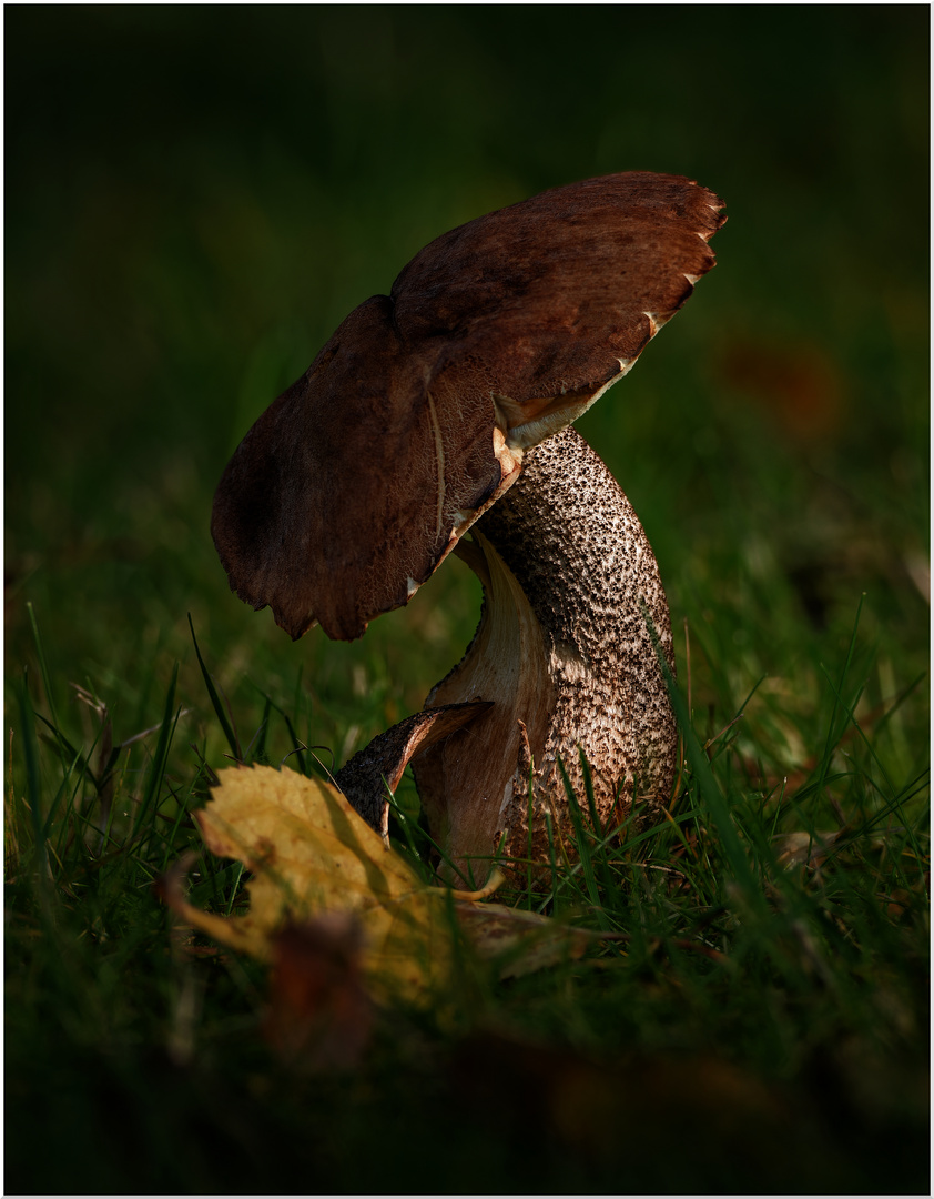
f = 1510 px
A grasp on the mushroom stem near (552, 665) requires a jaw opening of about four centimetres.
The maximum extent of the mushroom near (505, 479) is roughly twelve centimetres.
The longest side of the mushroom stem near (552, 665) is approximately nine centimetres.
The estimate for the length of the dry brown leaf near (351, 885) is seven centimetres.
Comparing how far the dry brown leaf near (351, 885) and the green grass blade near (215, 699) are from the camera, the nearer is the dry brown leaf.
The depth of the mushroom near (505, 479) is twenty-six centimetres.
